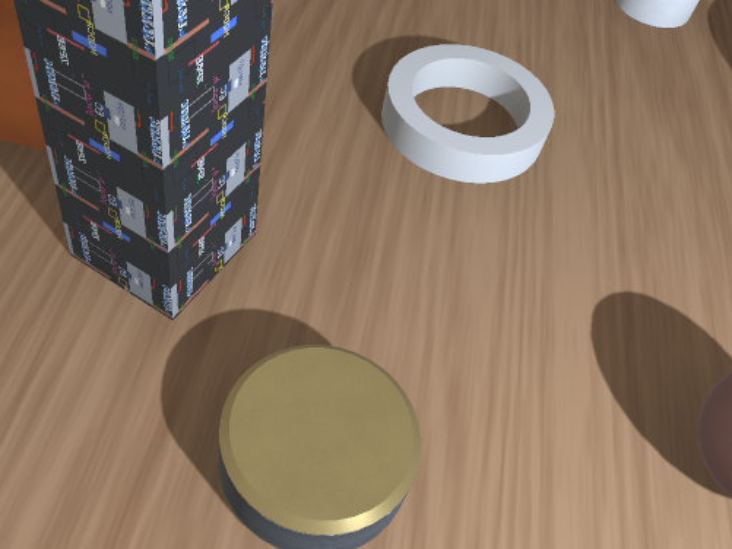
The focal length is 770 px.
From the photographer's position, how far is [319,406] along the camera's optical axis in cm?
32.5

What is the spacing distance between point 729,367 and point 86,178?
0.338 m

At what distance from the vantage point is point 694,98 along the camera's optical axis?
0.560 metres

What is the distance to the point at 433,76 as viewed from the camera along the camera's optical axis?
1.682ft

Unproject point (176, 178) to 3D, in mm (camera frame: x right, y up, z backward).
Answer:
(-78, 39, -307)

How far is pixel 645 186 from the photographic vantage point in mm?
495

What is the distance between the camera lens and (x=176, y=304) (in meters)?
0.371

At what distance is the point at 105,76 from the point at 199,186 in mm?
70

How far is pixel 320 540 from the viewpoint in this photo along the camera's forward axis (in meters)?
0.303

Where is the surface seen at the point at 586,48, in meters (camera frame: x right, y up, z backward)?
(0.164, 0.169, -0.578)

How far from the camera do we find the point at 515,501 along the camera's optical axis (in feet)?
1.158

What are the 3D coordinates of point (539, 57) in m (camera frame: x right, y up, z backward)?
(0.126, 0.158, -0.562)

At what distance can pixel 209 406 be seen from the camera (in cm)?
35.5

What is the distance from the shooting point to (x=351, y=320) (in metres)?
0.397
